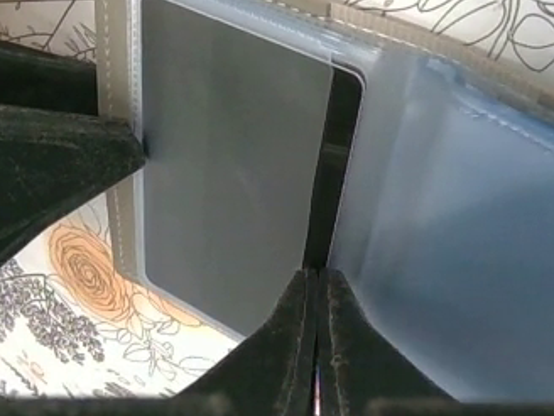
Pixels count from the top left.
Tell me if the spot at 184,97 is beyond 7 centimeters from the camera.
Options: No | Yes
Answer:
Yes
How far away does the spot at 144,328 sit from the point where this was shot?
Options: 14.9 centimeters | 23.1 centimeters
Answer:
23.1 centimeters
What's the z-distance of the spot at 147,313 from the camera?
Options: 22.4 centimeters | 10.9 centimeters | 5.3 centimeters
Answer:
22.4 centimeters
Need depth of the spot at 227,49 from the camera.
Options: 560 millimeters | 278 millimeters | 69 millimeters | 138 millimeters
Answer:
138 millimeters
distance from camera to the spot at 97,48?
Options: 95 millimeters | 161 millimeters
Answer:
161 millimeters
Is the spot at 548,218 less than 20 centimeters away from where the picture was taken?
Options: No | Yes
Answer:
Yes
